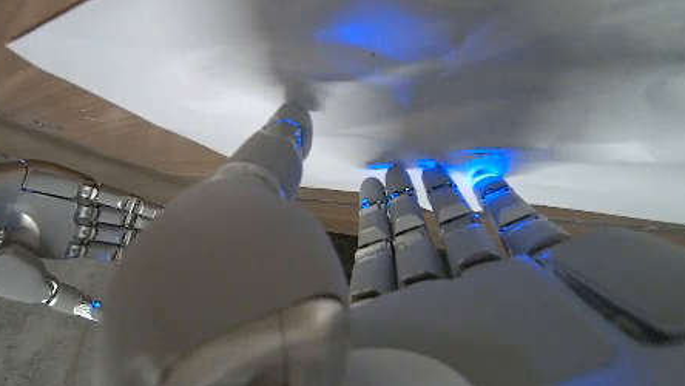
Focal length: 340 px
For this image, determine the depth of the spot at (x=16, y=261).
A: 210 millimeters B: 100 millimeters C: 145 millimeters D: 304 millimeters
D

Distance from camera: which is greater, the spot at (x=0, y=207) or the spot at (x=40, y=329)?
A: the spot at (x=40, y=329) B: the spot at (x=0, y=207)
A

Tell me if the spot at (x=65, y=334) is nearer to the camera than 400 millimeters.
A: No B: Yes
A

